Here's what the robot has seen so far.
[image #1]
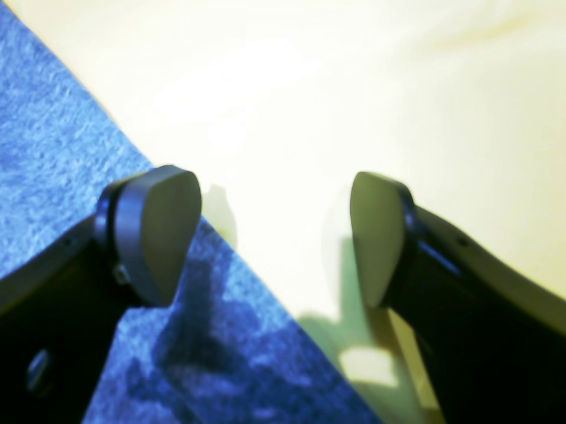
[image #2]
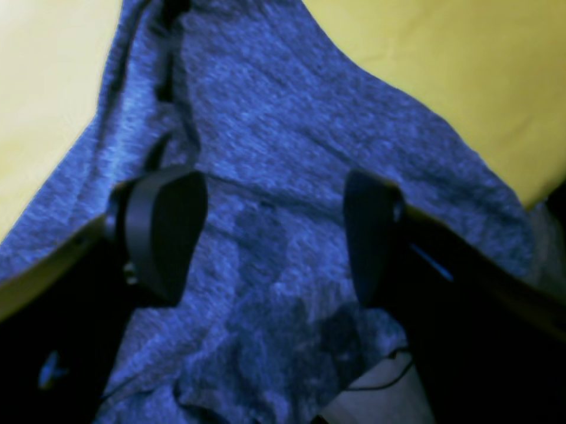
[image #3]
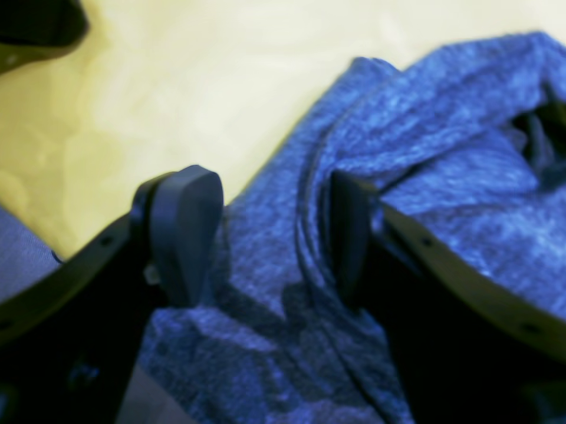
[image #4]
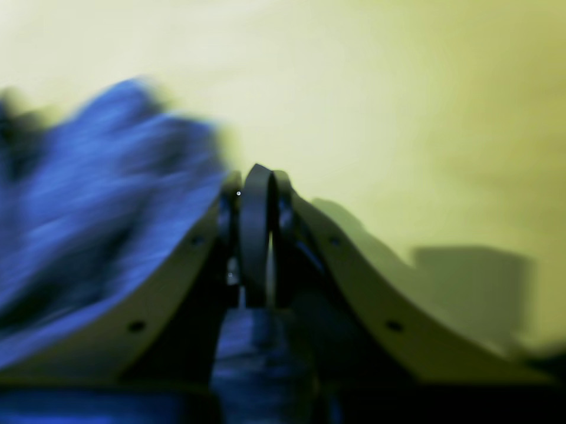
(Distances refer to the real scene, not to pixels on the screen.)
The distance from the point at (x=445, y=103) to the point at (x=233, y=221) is 10.7 cm.
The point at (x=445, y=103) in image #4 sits 13.8 cm from the camera.
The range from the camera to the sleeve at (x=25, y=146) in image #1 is 16.8 cm.
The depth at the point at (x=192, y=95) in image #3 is 16.7 cm.
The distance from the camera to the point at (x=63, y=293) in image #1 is 6.6 cm.
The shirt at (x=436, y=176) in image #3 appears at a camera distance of 13.8 cm.
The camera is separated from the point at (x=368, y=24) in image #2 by 17.3 cm.
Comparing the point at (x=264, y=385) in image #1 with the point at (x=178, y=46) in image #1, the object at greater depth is the point at (x=178, y=46) in image #1.
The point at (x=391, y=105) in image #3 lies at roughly 12.9 cm from the camera.
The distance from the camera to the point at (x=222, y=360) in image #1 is 13.2 cm.
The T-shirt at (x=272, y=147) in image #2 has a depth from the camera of 17.4 cm.
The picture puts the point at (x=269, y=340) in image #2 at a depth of 16.2 cm.
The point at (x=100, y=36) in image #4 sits 20.2 cm from the camera.
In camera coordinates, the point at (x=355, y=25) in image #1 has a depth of 13.3 cm.
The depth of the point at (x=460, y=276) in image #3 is 6.6 cm.
